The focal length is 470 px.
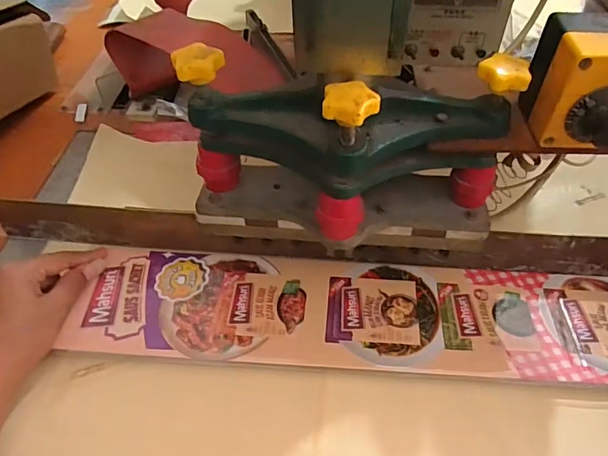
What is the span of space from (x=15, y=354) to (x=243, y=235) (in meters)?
0.210

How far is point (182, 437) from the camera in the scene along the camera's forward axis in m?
0.391

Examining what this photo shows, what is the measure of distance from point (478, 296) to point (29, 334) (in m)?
0.412

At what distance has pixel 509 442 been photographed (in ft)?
1.217

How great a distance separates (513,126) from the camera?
37.1 centimetres

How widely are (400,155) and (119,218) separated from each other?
30.8cm

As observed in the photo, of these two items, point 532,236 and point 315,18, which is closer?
point 315,18

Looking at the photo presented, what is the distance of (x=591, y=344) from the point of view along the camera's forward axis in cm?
41.8

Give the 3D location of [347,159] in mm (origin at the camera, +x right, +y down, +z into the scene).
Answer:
(32, -49, 332)

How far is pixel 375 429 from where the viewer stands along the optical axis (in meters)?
0.382

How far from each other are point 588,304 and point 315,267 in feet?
0.904

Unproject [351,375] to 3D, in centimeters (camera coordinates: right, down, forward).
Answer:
(4.2, 12.9, 40.7)

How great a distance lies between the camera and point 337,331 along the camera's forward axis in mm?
435

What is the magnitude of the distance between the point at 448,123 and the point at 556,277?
235 mm

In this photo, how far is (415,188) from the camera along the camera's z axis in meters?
0.414

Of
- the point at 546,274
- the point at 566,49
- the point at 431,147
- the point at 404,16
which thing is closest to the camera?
the point at 404,16

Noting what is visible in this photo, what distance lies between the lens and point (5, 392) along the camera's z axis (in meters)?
0.390

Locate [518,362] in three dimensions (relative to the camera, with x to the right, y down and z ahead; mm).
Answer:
(191, 120, 406)

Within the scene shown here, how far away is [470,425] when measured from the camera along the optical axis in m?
0.378

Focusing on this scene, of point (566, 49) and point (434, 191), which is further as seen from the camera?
point (434, 191)

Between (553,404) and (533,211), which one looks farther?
(533,211)

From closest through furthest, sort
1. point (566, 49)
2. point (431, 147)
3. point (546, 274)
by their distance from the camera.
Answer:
point (566, 49) → point (431, 147) → point (546, 274)

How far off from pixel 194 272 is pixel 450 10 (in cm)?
42.2
